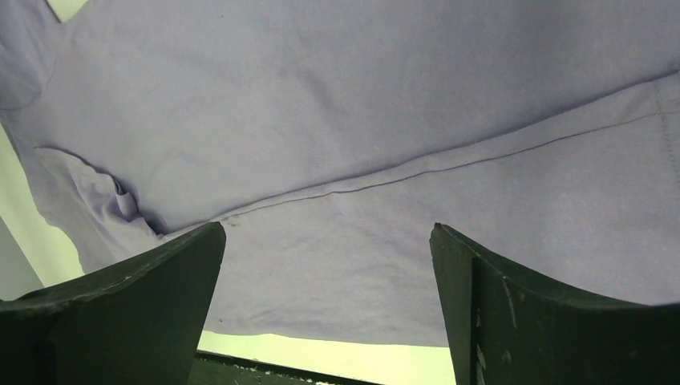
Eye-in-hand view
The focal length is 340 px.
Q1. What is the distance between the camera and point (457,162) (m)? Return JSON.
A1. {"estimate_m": 0.189}

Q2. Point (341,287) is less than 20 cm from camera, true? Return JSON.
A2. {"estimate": false}

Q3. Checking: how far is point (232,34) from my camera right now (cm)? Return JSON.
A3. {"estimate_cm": 23.0}

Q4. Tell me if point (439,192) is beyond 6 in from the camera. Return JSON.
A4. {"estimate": true}

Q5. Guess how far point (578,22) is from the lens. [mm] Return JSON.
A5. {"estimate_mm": 145}

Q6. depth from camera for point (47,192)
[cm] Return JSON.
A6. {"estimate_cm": 45.7}

